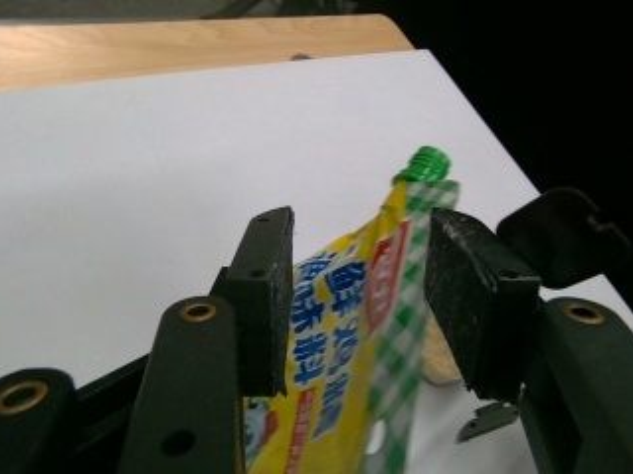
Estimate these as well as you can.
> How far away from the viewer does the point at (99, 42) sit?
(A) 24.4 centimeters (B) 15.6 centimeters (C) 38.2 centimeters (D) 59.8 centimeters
(C) 38.2 centimeters
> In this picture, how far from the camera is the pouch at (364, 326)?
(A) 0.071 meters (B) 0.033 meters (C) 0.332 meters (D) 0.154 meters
(D) 0.154 meters
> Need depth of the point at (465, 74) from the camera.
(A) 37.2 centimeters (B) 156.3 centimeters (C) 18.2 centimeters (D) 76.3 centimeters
(D) 76.3 centimeters
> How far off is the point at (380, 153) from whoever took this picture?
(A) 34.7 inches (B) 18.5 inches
(B) 18.5 inches
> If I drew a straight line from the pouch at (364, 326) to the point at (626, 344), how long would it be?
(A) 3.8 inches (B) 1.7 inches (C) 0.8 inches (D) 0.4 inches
(A) 3.8 inches
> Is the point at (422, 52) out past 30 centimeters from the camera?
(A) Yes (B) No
(A) Yes
